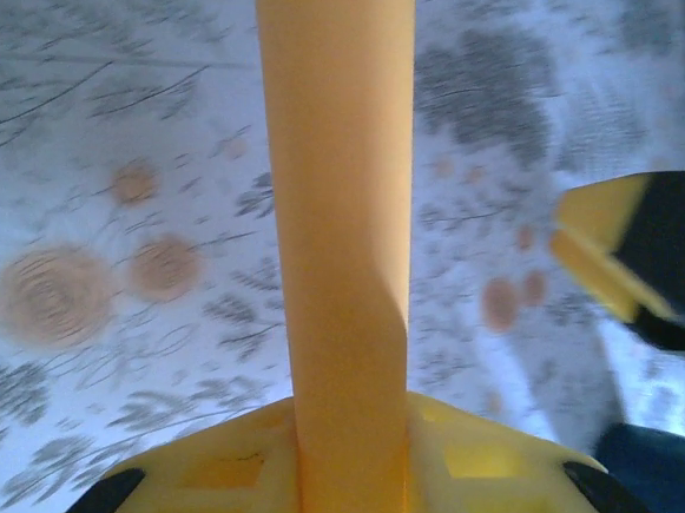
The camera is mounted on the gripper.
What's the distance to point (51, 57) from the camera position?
7.0 in

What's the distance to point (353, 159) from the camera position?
2.6 in

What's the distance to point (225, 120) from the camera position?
8.4 in

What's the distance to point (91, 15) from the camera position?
7.2 in

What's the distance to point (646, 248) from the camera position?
6.7 in

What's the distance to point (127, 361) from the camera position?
7.6 in

